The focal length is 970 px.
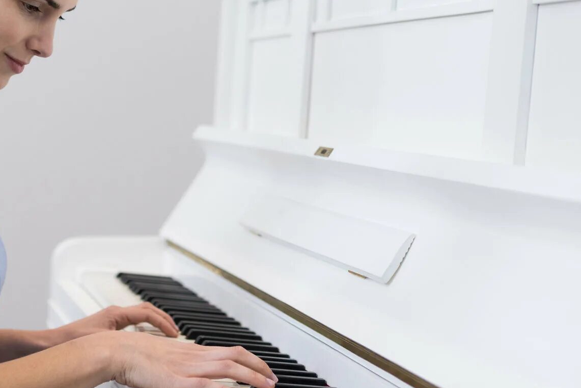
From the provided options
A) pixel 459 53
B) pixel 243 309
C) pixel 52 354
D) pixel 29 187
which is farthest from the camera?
pixel 29 187

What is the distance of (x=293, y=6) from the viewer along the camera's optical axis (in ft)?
5.71

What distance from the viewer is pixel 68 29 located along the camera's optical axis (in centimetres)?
257

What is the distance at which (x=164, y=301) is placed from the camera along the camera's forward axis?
1.60m

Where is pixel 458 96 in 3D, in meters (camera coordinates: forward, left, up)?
(1.30, -0.21, 0.13)

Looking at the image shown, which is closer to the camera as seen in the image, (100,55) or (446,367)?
(446,367)

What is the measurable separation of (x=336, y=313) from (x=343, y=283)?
0.17ft

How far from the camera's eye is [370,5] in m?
1.51

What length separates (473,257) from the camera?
116cm

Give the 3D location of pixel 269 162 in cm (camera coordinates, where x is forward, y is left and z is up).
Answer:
(174, 4, 6)

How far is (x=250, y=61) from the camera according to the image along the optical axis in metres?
1.96

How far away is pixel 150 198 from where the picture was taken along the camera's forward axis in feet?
8.83

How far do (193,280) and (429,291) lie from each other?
0.71 m

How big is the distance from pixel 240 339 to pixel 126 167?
1343 mm

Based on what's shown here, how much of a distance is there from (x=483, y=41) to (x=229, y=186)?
734 millimetres

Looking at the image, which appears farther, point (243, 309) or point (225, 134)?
point (225, 134)

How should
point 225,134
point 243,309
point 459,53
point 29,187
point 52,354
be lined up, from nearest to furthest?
1. point 52,354
2. point 459,53
3. point 243,309
4. point 225,134
5. point 29,187

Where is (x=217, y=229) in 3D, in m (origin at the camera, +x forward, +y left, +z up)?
(1.80, 0.14, -0.07)

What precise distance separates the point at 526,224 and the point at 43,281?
1.78 metres

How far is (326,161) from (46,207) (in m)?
1.33

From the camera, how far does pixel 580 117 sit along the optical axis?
3.62 feet

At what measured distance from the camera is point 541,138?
45.5 inches
